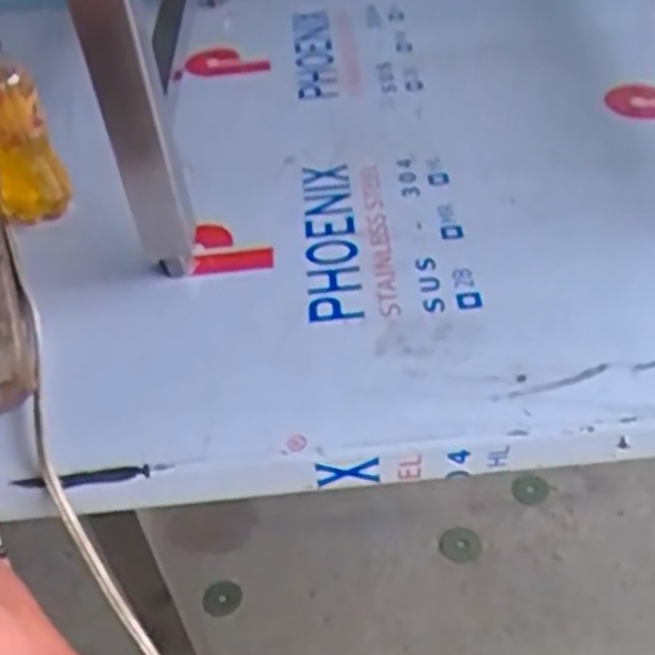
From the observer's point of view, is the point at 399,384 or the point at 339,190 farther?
the point at 339,190

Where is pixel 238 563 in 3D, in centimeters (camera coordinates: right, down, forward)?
(-15.2, 40.0, 144.6)

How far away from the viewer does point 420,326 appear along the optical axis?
630 mm

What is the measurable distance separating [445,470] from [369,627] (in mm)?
895

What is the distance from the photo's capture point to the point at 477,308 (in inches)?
25.17

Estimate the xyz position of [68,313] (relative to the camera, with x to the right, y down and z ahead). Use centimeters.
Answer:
(-24.6, -1.3, 82.1)

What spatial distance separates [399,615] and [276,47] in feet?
2.83

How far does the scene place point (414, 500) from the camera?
1.51 meters

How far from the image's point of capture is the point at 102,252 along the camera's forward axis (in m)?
0.90

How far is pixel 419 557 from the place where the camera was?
57.53 inches

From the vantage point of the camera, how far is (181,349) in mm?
737

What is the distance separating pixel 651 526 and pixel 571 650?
0.26 metres

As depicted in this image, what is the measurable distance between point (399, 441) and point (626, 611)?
966mm

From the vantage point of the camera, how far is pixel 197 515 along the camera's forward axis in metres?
1.48

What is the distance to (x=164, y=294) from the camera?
775 millimetres

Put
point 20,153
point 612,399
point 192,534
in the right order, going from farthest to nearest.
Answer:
point 192,534
point 20,153
point 612,399

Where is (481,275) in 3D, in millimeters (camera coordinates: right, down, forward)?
(120, -40, 669)

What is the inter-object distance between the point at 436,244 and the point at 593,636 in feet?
2.90

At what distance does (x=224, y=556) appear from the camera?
1451 mm

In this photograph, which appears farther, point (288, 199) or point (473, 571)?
point (473, 571)

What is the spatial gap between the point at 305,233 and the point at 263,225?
4.4cm

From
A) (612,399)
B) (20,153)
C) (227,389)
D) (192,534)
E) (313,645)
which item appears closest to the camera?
(612,399)

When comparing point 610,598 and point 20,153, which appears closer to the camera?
point 20,153
